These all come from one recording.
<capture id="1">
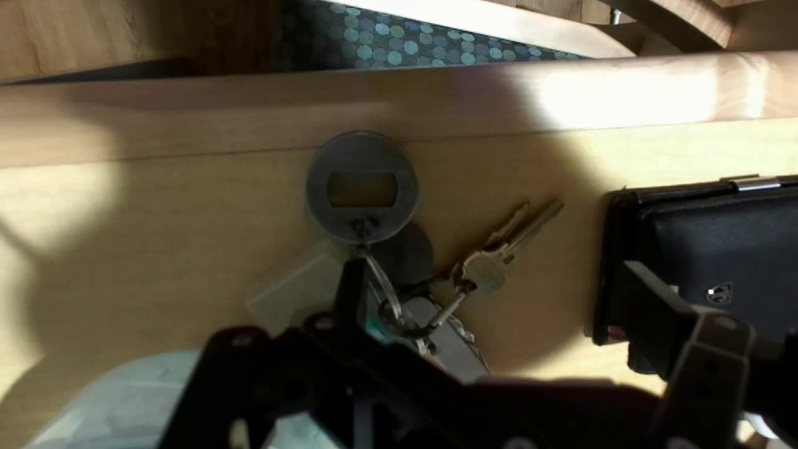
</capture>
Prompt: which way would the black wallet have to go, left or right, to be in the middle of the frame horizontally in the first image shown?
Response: Left.

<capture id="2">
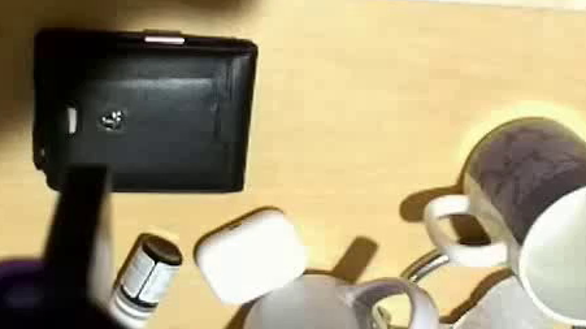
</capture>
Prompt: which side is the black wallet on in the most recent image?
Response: Left.

